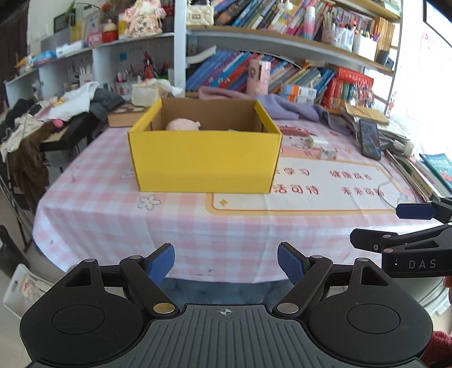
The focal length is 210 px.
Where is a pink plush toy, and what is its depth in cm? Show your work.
Position in the image: (183, 124)
Opposite edges: (167, 124), (198, 124)
Apparent span = 198 - 167 = 31 px
Actual span ≈ 6.9 cm
Distance = focal length * actual span / apparent span = 210 * 6.9 / 31 = 46.7 cm
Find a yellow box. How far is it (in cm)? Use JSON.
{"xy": [204, 158], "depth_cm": 32.4}
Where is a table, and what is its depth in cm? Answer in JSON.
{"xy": [175, 223], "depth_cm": 32.2}
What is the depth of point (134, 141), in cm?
29.6
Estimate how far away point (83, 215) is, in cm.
31.8
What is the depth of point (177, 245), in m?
0.354
